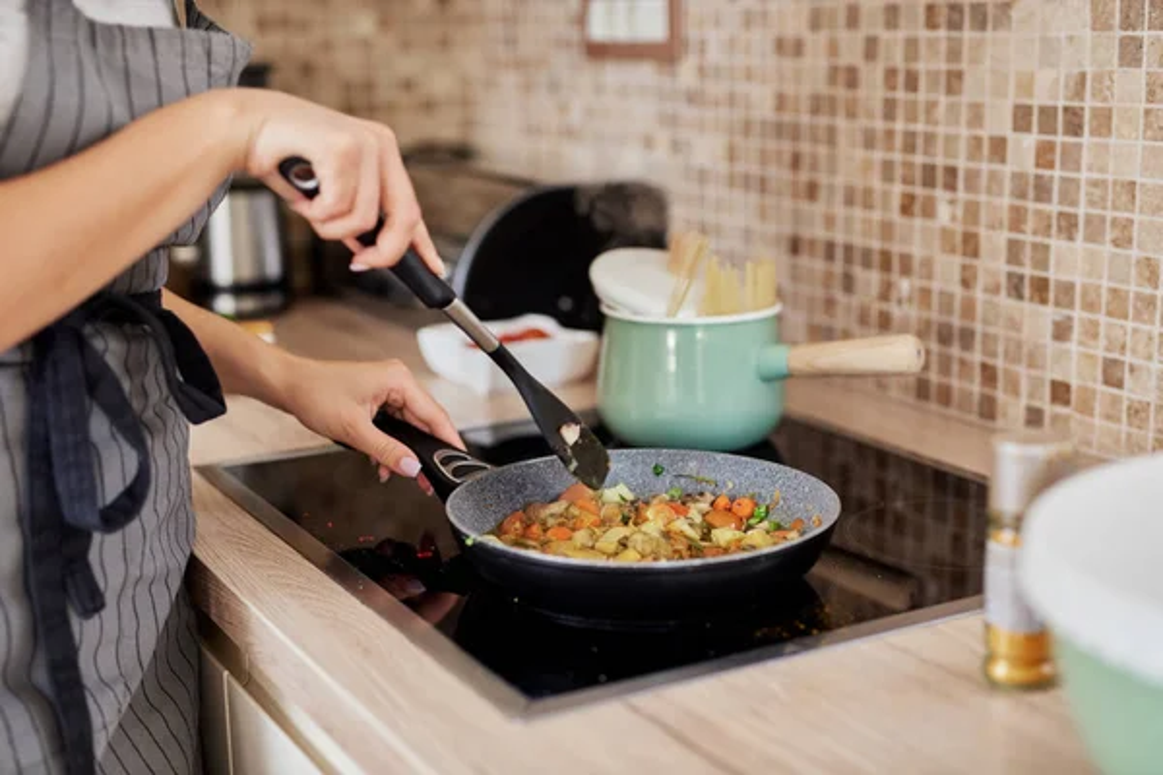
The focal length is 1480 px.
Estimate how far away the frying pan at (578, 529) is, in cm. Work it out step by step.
Opposite edges: (382, 430), (829, 486)
Real span ≈ 31.3 cm
Span in the image = √((829 - 382)² + (486 - 430)²) = 450 px
Depth = focal length · real span / span in the image = 1480 · 31.3 / 450 = 102.9 cm
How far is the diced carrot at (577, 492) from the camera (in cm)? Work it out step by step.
Opposite edges: (559, 495), (595, 495)
Real span ≈ 2.8 cm
Span in the image = 595 - 559 = 36 px
Depth = focal length · real span / span in the image = 1480 · 2.8 / 36 = 115.1 cm
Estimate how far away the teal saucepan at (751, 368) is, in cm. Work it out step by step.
Opposite edges: (596, 376), (922, 368)
Real span ≈ 30.3 cm
Span in the image = √((922 - 596)² + (376 - 368)²) = 326 px
Depth = focal length · real span / span in the image = 1480 · 30.3 / 326 = 137.6 cm
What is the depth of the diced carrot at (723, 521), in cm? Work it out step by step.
Opposite edges: (704, 518), (743, 521)
Real span ≈ 3.0 cm
Span in the image = √((743 - 704)² + (521 - 518)²) = 39 px
Depth = focal length · real span / span in the image = 1480 · 3.0 / 39 = 113.8 cm
